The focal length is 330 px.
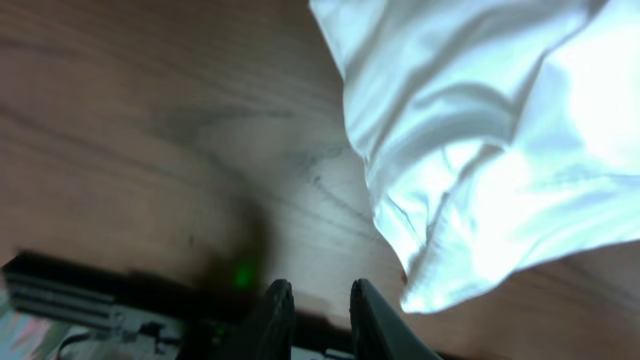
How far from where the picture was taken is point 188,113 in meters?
0.226

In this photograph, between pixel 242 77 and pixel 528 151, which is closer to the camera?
pixel 528 151

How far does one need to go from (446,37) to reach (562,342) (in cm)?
30.3

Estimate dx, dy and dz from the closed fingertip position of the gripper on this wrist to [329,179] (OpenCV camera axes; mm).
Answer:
(6, -35, 146)

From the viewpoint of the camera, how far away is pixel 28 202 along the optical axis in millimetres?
279

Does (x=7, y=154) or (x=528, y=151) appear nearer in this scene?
(x=528, y=151)

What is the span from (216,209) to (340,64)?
0.150 m

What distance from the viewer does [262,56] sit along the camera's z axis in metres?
0.204

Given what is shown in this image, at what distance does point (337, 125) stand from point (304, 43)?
0.184 ft

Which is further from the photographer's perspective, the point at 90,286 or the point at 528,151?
the point at 90,286

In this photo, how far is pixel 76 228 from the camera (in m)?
0.287

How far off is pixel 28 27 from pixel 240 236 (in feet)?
0.659

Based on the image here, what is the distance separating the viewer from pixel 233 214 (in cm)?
26.5

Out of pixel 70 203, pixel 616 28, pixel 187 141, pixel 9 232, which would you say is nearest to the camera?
pixel 616 28

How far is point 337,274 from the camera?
0.285 meters

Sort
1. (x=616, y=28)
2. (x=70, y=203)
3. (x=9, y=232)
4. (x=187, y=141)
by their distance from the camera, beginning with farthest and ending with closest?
(x=9, y=232) > (x=70, y=203) > (x=187, y=141) > (x=616, y=28)

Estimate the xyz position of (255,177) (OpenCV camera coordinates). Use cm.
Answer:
(-5.1, -0.2, 24.6)

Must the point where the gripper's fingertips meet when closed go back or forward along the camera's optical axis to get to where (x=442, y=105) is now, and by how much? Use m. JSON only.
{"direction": "forward", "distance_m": 0.093}

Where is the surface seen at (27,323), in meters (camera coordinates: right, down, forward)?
(-0.301, 0.146, 0.328)

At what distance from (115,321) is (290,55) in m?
0.292

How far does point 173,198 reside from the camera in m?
0.263

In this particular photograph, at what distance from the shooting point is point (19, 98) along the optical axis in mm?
233

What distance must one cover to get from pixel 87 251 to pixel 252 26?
0.259 meters

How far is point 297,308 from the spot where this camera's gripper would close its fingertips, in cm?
23.4

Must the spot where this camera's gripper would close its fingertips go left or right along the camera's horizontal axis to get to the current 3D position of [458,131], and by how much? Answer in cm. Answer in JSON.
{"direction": "right", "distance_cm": 7.9}

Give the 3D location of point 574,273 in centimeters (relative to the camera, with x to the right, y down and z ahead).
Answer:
(20.6, 7.6, 26.2)

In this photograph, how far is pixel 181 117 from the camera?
0.229 m
